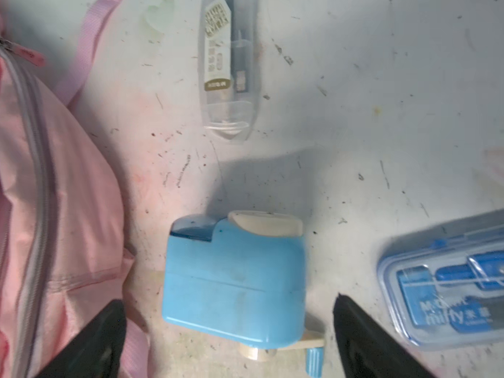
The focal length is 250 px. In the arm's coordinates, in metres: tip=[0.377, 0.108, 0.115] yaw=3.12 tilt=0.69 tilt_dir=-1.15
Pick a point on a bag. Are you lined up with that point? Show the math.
Bag: at (0, 258)
Where the gripper would land if lowered straight down: (249, 279)
Error right in the image ≈ -0.187 m
Error up in the image ≈ 0.002 m
Image right, in the arm's axes = (cos(yaw), sin(yaw)) = (cos(3.12), sin(3.12)) = (-1.000, 0.022)
Image up, in the arm's axes = (-sin(yaw), cos(yaw)) = (-0.022, -1.000)
Move = error right · image right + error up · image up = -0.187 · (-1.000, 0.022) + 0.002 · (-0.022, -1.000) = (0.187, -0.006) m
Goal = tip + move = (0.377, 0.108) + (0.187, -0.006) = (0.564, 0.102) m
Distance to move = √(0.187² + (-0.006)²) = 0.187 m
Lined up (within 0.02 m)? 0.187 ≥ 0.02, so no
